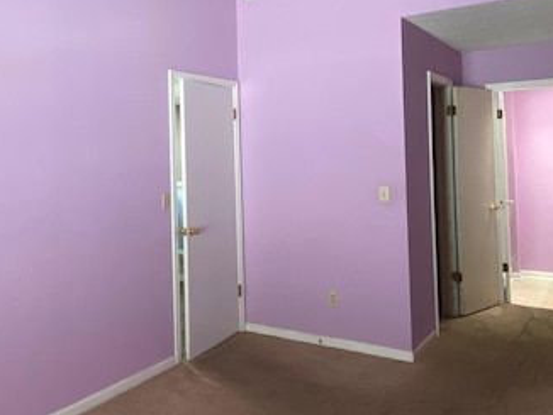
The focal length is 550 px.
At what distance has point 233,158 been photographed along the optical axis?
4189 mm

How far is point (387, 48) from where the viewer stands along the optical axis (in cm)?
367

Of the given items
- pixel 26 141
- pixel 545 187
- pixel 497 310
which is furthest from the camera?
pixel 545 187

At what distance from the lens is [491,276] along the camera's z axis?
5183 millimetres

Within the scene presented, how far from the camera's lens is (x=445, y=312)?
4.93m

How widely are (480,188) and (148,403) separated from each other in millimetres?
3363

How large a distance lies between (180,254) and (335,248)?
3.61 feet

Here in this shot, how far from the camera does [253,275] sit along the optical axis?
14.3 feet

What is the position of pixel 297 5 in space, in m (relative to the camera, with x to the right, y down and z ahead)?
(0.15, -1.47, 3.91)

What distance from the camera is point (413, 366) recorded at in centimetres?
378

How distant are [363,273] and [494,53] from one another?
2445 millimetres

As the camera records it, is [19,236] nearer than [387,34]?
Yes

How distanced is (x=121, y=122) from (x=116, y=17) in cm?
63

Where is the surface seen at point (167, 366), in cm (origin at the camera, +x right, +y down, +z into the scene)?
(-72, 102, 364)

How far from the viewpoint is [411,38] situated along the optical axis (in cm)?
382

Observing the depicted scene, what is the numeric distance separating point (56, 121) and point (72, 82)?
0.24 metres

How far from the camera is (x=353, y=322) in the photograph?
403 cm

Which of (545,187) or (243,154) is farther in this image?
(545,187)

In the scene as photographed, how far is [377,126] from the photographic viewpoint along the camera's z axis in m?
3.77

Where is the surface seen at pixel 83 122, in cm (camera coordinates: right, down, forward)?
(-108, -48, 295)

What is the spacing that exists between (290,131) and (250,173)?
0.47 m

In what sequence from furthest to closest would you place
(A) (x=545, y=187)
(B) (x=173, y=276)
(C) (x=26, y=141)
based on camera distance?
(A) (x=545, y=187) > (B) (x=173, y=276) > (C) (x=26, y=141)

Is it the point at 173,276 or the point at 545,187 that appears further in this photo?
the point at 545,187
